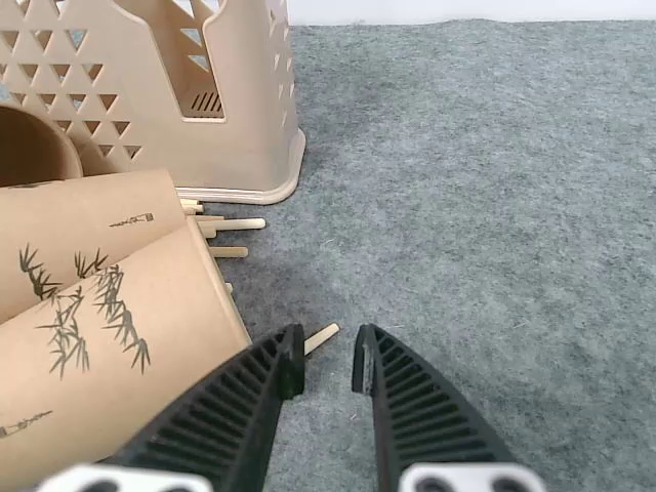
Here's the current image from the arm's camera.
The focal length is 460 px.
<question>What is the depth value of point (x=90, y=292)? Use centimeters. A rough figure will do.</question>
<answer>15</answer>
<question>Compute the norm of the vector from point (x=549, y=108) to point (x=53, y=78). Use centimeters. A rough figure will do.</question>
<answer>30</answer>
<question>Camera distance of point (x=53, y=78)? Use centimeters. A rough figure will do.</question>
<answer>22</answer>
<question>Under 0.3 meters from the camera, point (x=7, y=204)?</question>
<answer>Yes.</answer>
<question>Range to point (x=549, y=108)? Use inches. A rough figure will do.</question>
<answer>13</answer>
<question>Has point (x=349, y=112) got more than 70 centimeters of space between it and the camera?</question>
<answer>No.</answer>
